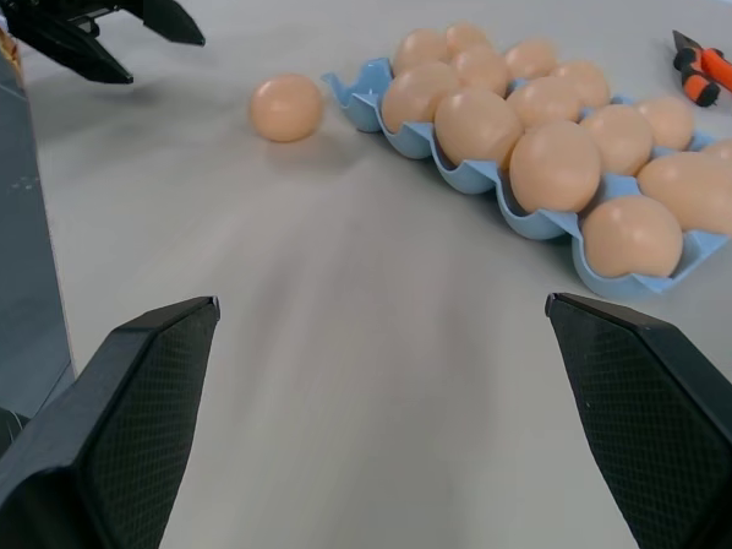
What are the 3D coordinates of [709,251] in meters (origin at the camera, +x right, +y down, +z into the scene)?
(0.150, -0.010, 0.211)

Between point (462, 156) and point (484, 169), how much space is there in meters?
0.018

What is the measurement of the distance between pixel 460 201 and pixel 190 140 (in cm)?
17.6

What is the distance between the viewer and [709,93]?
37.1 cm

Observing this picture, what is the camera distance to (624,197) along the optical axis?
0.698 ft

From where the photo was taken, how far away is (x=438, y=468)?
0.543 ft

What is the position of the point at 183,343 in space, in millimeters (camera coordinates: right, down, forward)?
(-31, 12, 83)

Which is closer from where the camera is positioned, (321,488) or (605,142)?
(321,488)

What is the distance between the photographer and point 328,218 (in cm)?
25.9

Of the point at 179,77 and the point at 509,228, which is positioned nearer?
the point at 509,228

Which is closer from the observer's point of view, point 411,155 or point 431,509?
point 431,509

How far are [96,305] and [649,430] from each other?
21.2cm

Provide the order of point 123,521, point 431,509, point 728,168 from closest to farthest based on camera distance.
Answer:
1. point 123,521
2. point 431,509
3. point 728,168

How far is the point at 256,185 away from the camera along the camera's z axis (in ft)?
0.909

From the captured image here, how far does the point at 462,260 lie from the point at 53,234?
206 millimetres

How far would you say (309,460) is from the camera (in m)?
0.165

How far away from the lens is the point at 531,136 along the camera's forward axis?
0.756 feet

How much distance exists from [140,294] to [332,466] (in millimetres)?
117

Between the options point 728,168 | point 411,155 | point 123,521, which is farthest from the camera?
point 411,155

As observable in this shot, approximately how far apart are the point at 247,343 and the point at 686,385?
0.534 feet

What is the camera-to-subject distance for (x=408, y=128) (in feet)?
0.878

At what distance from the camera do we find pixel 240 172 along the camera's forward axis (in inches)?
11.24

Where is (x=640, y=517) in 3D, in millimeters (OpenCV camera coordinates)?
(41, 36, 71)
